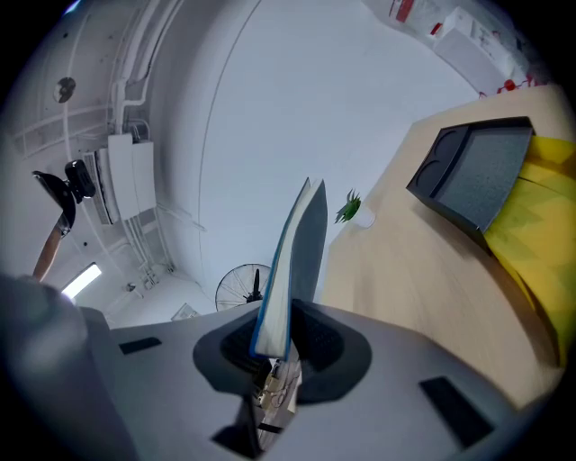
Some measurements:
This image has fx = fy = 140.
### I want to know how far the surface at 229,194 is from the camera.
I'd say 45.2 inches.

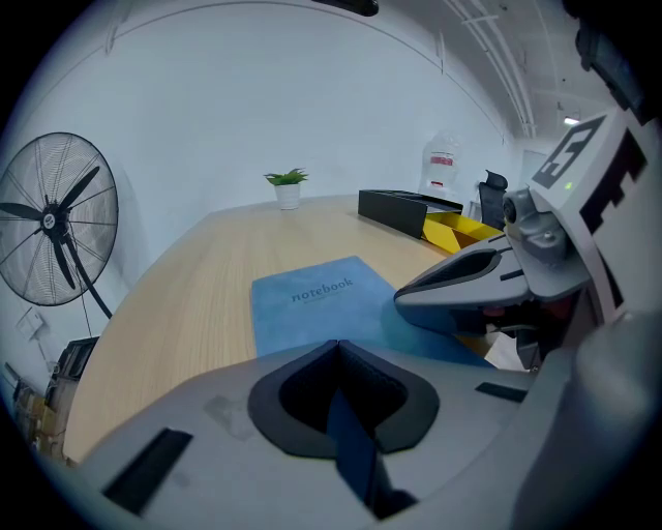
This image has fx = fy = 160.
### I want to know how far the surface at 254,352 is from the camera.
I'd say 4.6 inches.

